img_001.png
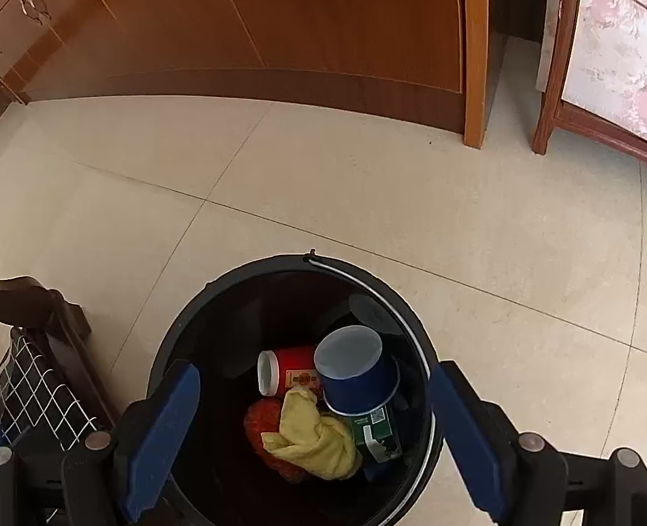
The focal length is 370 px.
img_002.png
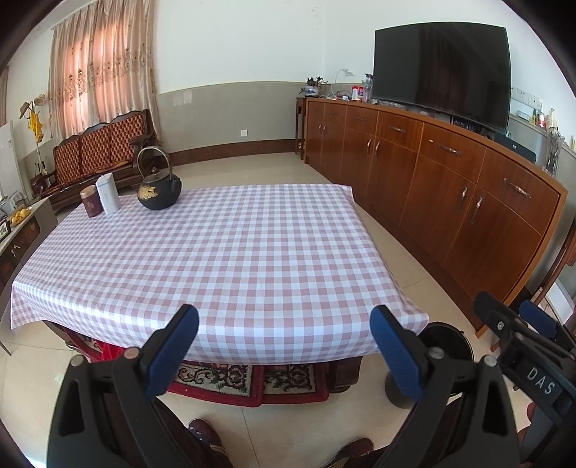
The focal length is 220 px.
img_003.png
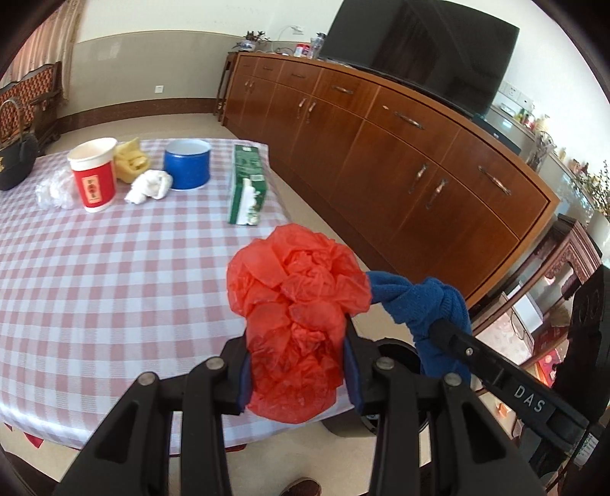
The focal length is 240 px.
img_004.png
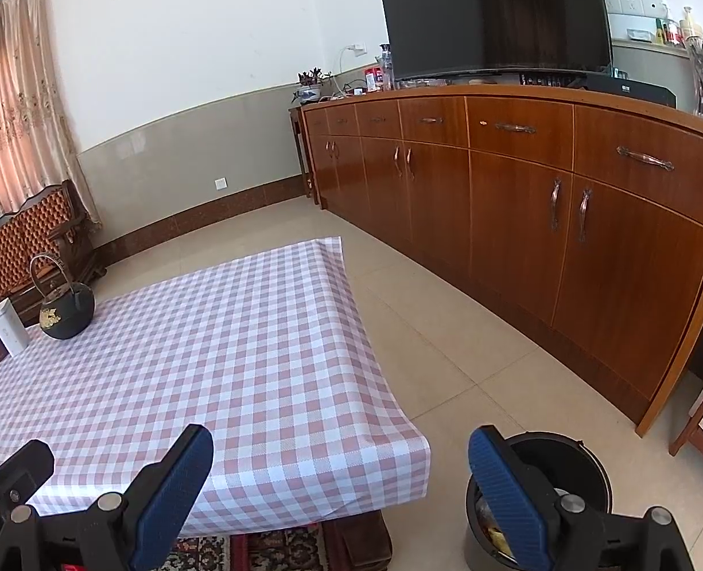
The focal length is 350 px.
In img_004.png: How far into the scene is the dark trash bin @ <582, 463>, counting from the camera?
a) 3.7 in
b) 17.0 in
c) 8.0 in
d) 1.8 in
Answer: b
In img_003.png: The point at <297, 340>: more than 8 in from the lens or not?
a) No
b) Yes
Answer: a
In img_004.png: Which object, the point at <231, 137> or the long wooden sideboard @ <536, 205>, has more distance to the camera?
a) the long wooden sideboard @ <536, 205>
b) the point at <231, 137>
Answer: b
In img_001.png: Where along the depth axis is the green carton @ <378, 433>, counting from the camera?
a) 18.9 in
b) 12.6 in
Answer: b
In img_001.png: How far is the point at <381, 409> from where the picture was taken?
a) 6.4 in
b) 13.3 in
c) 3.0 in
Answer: b
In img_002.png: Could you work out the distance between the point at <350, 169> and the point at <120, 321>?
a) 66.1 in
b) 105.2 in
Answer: a
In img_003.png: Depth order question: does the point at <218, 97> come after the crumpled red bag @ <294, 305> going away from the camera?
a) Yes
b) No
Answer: a
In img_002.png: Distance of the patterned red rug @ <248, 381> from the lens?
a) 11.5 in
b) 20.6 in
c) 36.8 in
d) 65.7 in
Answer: b
